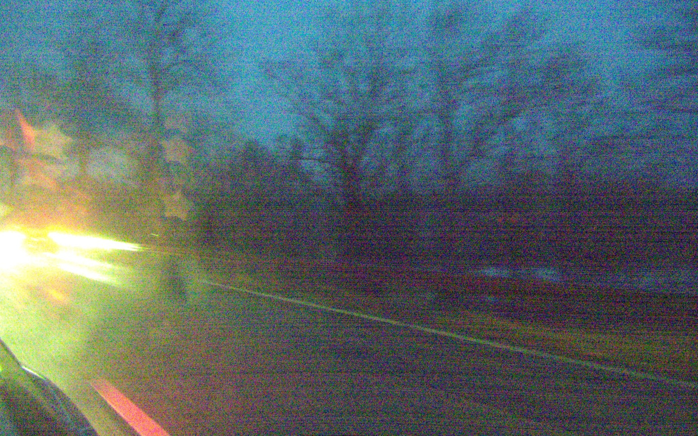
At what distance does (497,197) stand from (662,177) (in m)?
13.9

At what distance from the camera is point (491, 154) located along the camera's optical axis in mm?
38871

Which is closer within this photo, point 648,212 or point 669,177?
point 669,177

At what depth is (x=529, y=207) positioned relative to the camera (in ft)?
101

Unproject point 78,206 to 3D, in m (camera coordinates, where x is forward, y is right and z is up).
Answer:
(31.52, -23.04, 0.85)

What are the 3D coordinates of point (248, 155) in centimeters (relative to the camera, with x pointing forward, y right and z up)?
(5459, -1427, 892)

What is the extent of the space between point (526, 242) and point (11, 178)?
241 feet

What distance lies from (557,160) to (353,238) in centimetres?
2147

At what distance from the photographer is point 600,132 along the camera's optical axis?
106 ft

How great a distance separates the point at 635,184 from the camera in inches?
1039

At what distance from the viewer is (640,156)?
25.4m

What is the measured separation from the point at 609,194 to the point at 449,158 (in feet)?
42.8

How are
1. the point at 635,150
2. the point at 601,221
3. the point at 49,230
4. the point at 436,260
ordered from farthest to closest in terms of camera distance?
the point at 436,260 > the point at 601,221 > the point at 635,150 > the point at 49,230

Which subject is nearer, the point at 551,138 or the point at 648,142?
the point at 648,142

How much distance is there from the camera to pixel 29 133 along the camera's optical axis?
47262 millimetres

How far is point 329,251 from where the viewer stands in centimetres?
3909

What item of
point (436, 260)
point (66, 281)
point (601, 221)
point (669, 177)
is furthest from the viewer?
point (436, 260)

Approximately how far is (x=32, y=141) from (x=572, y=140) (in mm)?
60631

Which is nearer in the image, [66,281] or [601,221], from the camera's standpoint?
[66,281]

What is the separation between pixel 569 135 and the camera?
34294 millimetres

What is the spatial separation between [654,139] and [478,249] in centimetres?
1694

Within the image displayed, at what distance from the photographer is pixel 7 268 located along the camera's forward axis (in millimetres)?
13140

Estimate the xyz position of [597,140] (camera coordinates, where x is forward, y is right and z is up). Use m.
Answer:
(32.67, 22.91, 6.71)
